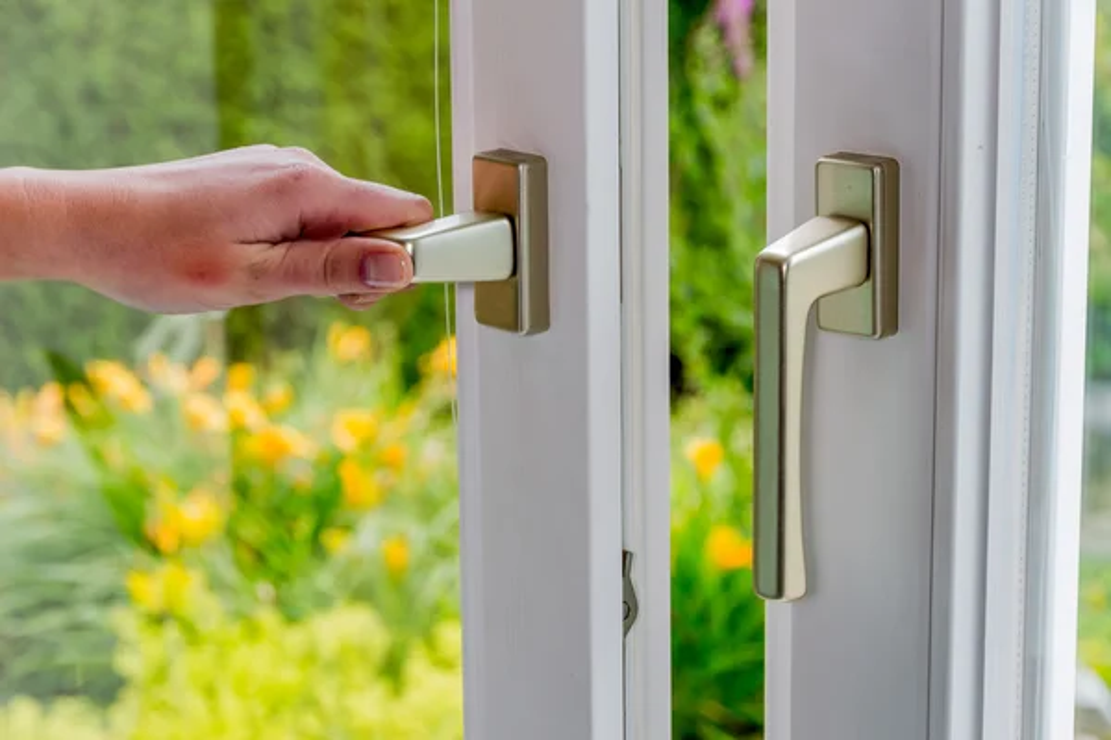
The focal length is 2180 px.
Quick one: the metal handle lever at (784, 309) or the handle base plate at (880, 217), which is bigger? metal handle lever
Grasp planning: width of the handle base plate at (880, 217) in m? 0.029
